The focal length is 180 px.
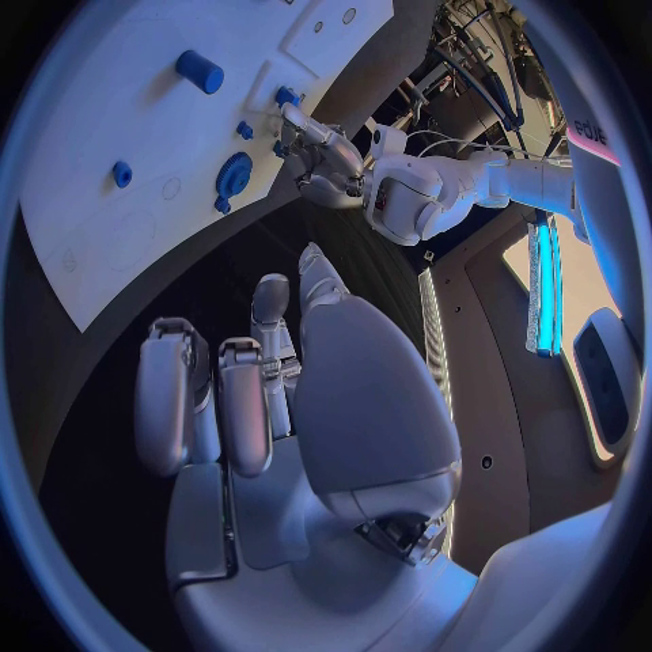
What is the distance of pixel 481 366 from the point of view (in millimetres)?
1268

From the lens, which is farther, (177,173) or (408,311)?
(408,311)

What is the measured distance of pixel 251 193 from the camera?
31.2 cm

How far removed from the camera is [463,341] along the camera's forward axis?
5.107 feet

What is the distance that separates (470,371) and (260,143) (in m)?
1.944

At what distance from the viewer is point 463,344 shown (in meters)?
1.541

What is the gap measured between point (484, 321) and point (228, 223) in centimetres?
217.8

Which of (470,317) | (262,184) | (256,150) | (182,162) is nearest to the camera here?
(182,162)

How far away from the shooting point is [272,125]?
0.661 feet

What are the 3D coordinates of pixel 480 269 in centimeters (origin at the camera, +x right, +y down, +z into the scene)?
(201.3, -57.1, 175.4)

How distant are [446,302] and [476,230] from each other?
1.186 meters

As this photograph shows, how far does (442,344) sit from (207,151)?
2222mm

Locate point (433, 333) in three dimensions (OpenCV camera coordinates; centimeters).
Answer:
(134.9, 7.2, 194.1)

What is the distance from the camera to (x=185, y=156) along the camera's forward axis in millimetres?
124

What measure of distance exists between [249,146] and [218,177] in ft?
0.188

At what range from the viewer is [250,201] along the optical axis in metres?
0.331

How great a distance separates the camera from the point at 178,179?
5.40 inches

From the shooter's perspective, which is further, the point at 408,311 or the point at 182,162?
the point at 408,311

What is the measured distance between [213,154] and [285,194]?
1.258 feet

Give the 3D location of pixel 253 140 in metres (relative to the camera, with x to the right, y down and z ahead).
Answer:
(-0.095, -0.209, 0.197)

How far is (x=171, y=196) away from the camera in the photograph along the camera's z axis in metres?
0.143

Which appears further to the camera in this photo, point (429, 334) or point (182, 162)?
point (429, 334)

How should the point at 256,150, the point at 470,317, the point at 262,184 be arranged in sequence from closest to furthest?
1. the point at 256,150
2. the point at 262,184
3. the point at 470,317
